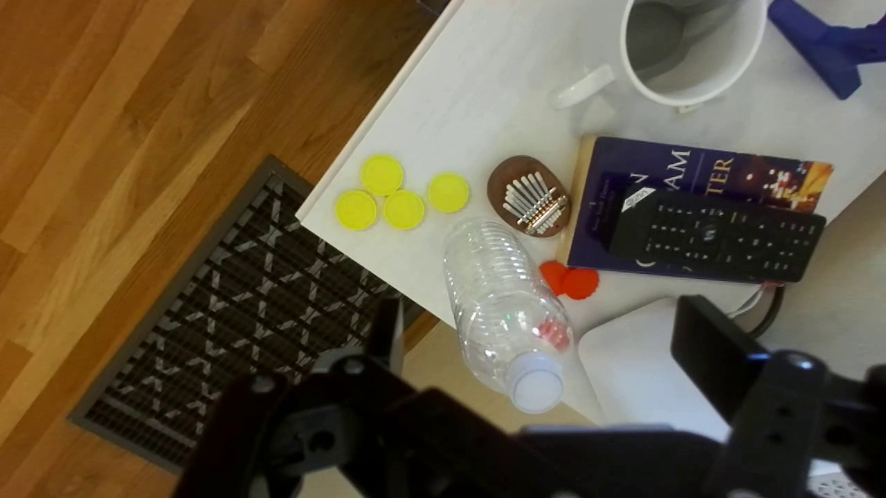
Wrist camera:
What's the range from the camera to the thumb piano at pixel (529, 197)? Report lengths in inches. 15 in.
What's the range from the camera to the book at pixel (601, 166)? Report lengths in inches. 15 in.
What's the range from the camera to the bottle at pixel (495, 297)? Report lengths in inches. 11 in.
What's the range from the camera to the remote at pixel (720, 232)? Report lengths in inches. 15 in.
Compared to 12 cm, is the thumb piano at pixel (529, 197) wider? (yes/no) No.
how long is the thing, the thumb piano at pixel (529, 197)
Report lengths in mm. 73 mm.
